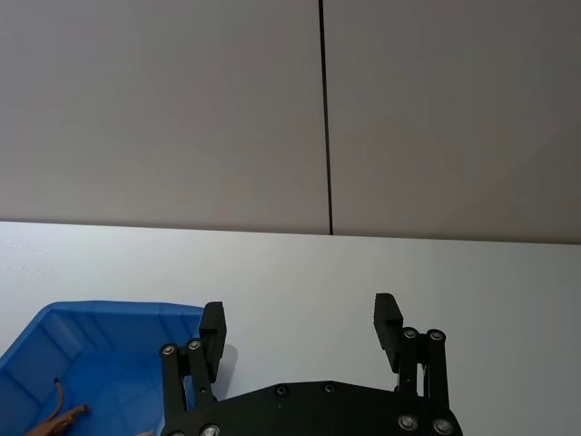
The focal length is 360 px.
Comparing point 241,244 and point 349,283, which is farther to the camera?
point 241,244

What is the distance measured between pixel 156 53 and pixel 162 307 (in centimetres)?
28.6

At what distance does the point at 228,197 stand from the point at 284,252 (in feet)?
0.378

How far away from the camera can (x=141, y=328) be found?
1.150 ft

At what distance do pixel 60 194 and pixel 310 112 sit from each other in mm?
438

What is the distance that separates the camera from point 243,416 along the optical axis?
4.12 inches

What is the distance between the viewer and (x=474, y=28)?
331mm

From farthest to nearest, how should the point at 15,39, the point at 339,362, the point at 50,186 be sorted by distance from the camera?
the point at 50,186
the point at 15,39
the point at 339,362

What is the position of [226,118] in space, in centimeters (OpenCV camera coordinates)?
(-7.7, -12.4, 44.2)

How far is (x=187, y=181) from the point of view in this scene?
20.16 inches

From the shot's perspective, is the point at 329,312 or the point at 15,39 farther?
the point at 15,39

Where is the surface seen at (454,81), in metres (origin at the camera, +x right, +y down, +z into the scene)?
(0.169, -0.140, 0.362)

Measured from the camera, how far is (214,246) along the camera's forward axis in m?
0.516

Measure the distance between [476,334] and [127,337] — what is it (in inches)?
13.98

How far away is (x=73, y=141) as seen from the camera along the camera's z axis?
0.510 m

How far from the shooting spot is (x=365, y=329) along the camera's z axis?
0.382m

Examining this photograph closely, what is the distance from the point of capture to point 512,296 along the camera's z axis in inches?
15.50

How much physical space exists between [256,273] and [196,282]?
78 mm

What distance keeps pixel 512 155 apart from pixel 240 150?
320mm

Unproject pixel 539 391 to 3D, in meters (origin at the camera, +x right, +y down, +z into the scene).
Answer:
(0.220, 0.152, 0.311)

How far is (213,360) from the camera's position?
148 mm

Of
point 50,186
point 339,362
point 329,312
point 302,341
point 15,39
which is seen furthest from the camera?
point 50,186
